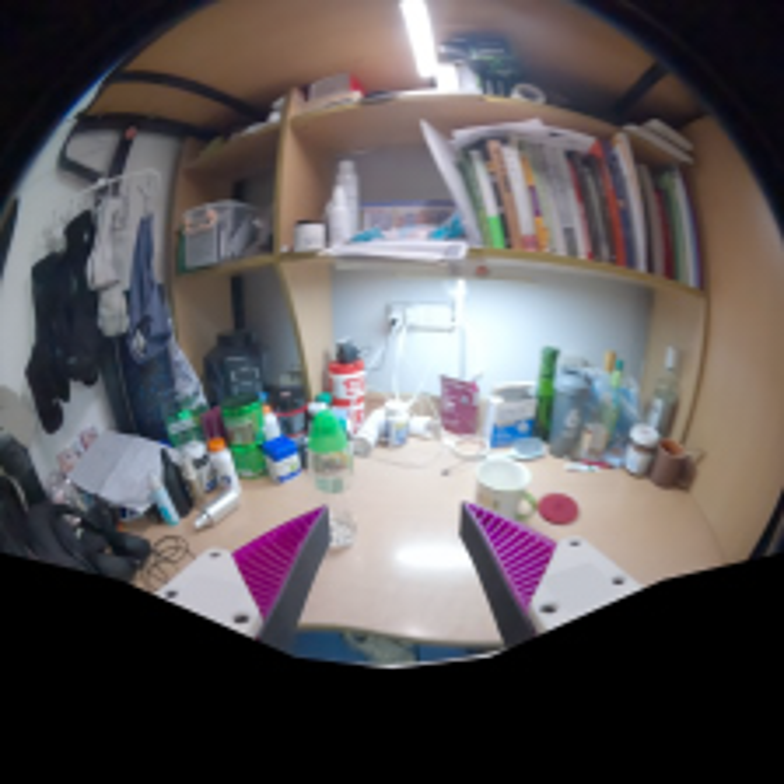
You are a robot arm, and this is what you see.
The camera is 390 millimeters above the tabletop.
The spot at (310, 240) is 489 millimeters above the tabletop.
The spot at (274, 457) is 70 millimeters above the tabletop.
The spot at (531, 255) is 456 millimeters above the tabletop.
